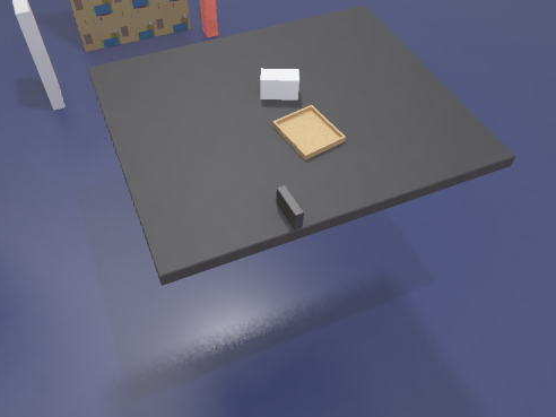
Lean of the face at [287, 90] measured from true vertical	0°
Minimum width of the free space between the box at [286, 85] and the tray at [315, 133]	3.9 cm
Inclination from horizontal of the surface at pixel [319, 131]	0°
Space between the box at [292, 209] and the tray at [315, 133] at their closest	10.8 cm
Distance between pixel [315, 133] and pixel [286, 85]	12.7 cm
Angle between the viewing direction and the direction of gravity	39°
